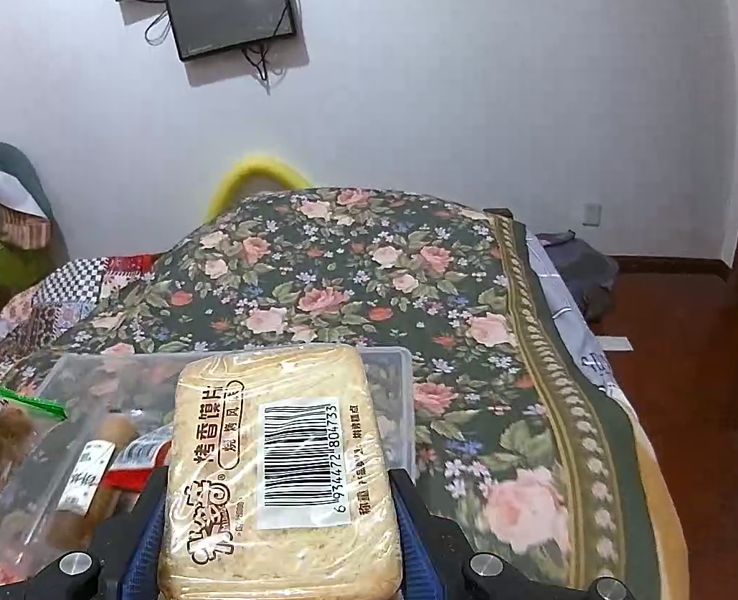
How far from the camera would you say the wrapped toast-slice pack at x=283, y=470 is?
9.6 centimeters

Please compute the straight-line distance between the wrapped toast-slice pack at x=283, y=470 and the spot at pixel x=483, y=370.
34.2 centimeters

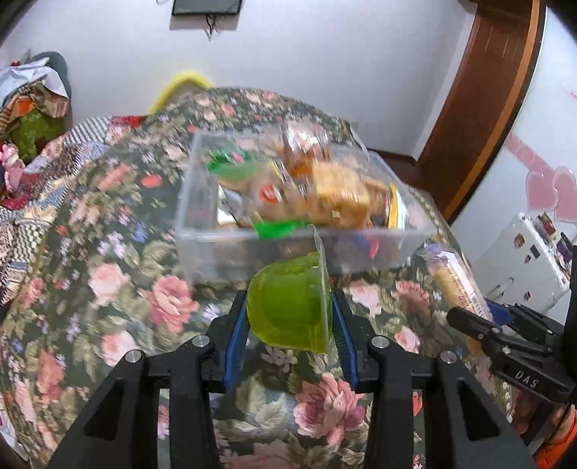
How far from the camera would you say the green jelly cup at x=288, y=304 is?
10.2 centimeters

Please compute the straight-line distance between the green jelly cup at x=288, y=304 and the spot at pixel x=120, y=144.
53.9 centimeters

